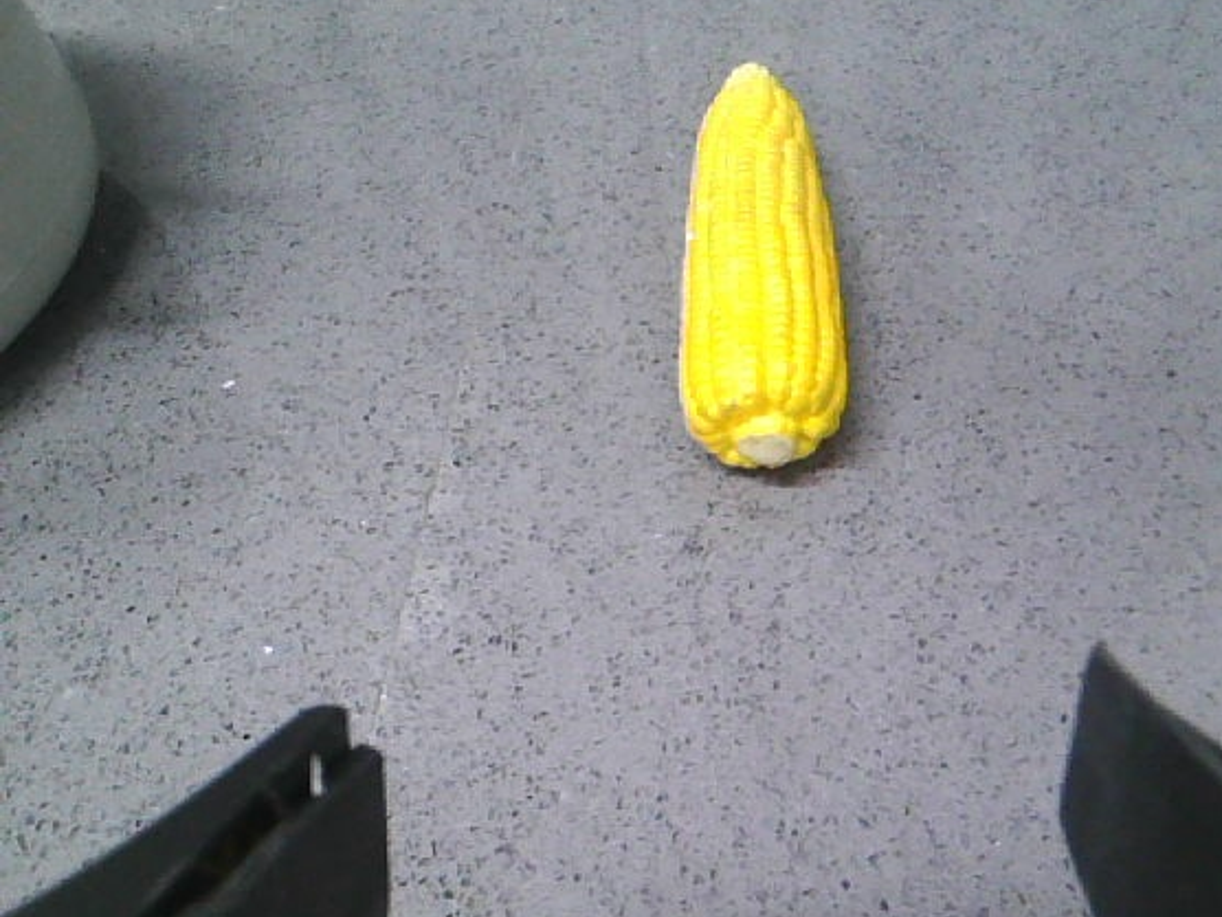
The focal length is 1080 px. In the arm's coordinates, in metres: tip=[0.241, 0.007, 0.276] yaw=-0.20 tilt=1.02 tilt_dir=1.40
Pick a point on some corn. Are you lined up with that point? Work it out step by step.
Corn: at (763, 372)
Going straight down, the gripper lands: below the image
Gap right in the image ≈ 0.010 m
Gap up in the image ≈ 0.168 m
Image right, in the arm's axes = (cos(yaw), sin(yaw)) = (cos(-0.20), sin(-0.20)) = (0.980, -0.199)
Image up, in the arm's axes = (-sin(yaw), cos(yaw)) = (0.199, 0.980)
Move = gap right * image right + gap up * image up = 0.010 * (0.980, -0.199) + 0.168 * (0.199, 0.980) = (0.043, 0.163) m
Target = tip + move = (0.241, 0.007) + (0.043, 0.163) = (0.284, 0.170) m
Length of the move = sqrt(0.043^2 + 0.163^2) = 0.169 m
Lined up (within 0.02 m)? 0.169 >= 0.02, so no
